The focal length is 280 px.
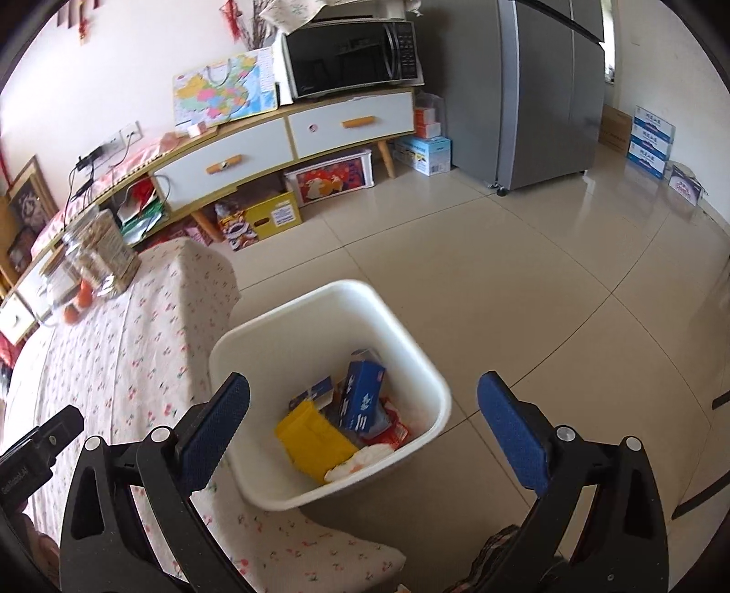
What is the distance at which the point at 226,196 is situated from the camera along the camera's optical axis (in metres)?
0.914

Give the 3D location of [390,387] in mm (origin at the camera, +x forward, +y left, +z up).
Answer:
(432, -40, -142)

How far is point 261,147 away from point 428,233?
2.033 ft

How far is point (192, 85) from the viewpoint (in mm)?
684

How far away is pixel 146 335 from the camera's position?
273 mm

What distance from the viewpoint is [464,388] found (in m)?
0.509

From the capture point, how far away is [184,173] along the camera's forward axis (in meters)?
0.717

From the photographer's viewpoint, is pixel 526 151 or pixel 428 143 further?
pixel 428 143

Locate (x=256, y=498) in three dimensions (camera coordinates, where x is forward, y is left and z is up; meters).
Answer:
(0.190, 0.097, -0.179)

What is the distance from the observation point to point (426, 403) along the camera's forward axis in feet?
0.991

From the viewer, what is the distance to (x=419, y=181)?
1.089 meters

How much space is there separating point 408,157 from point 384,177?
17.3 cm

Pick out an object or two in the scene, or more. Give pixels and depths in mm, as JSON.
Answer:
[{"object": "blue box", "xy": [363, 397], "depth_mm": 382}, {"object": "white printed wad", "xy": [361, 461], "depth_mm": 317}, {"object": "yellow packet", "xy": [315, 438], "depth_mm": 321}, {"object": "white bin", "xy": [429, 379], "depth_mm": 261}]

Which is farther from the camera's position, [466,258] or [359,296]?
[466,258]

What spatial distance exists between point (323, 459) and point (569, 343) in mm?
578

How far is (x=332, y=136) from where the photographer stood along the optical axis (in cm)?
87.3

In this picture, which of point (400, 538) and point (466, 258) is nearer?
point (400, 538)

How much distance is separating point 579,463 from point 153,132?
134.0 cm
